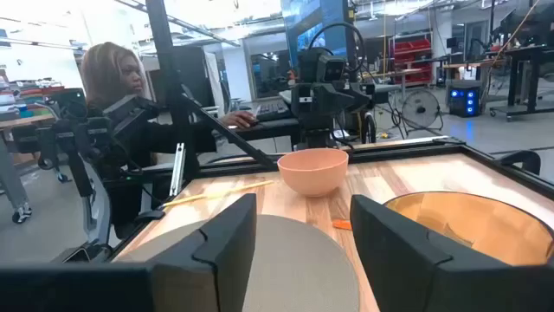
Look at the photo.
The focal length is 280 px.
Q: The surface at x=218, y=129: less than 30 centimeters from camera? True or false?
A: False
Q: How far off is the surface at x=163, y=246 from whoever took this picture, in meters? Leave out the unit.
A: 0.479
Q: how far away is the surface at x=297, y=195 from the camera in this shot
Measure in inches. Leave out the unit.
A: 23.9
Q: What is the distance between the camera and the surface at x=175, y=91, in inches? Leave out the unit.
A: 29.3
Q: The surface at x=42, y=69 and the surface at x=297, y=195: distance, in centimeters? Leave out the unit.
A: 455.7
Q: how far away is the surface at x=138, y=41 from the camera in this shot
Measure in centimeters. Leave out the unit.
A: 384.0
